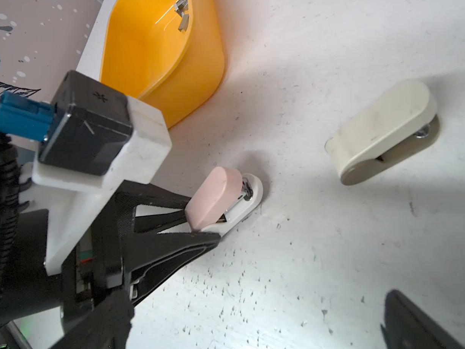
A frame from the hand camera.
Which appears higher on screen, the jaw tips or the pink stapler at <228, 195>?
The pink stapler at <228, 195>

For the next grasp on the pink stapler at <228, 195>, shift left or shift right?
Left

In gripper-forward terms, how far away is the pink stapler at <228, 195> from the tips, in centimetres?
8.8 centimetres

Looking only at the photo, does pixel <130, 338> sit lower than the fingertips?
Yes

